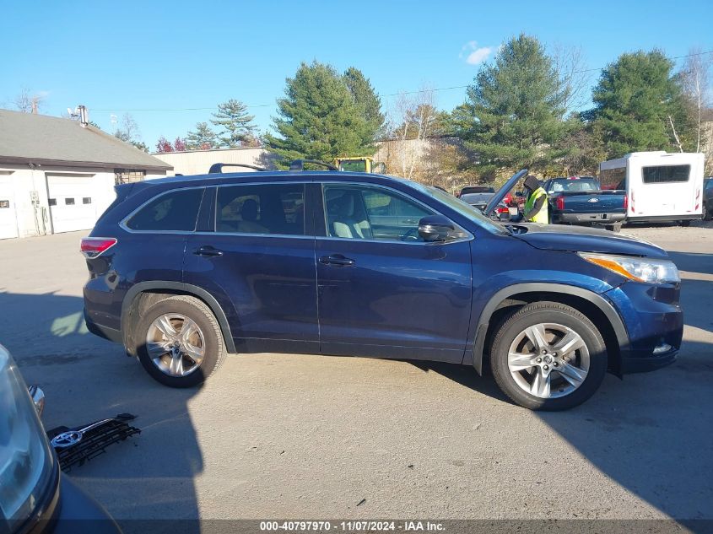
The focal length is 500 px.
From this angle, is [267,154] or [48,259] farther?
[267,154]

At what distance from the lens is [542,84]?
32031mm

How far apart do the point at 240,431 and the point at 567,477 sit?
2.22 meters

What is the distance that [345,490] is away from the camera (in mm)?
2957

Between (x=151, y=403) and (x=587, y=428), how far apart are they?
342cm

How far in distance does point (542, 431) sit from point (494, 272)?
1.18m

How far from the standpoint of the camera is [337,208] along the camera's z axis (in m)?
4.29

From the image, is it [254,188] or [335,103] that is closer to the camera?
[254,188]

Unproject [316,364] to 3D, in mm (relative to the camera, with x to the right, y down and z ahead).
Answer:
(-397, 972, 5043)

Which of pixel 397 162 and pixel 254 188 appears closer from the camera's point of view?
pixel 254 188

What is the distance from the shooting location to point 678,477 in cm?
300

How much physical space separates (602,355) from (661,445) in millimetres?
678

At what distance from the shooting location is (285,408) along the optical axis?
4043mm

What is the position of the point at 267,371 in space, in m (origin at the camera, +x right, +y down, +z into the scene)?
(-0.86, 1.01, 4.88)

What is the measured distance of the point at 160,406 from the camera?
4.14 metres

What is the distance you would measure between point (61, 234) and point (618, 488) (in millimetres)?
22920

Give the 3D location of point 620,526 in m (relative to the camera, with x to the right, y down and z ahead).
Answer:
(1.36, 1.34, 2.60)

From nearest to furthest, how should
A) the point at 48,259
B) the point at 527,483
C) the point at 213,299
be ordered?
the point at 527,483
the point at 213,299
the point at 48,259

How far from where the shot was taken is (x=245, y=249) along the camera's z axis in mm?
4234

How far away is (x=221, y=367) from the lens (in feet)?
16.4

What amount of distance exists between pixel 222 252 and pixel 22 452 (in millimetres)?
2889

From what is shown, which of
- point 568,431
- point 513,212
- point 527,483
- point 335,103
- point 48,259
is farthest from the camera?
point 335,103

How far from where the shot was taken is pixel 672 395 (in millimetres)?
4098
